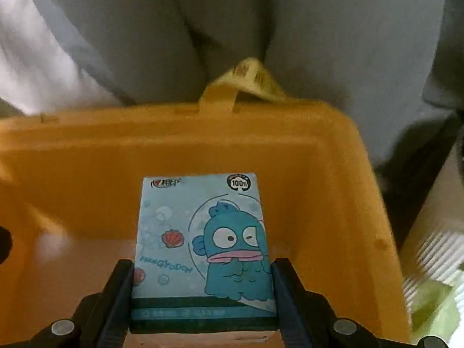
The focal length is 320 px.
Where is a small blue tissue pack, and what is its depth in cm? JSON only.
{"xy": [202, 255], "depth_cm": 11.0}
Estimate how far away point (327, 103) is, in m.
0.183
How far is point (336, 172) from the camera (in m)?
0.158
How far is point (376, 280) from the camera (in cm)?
11.0
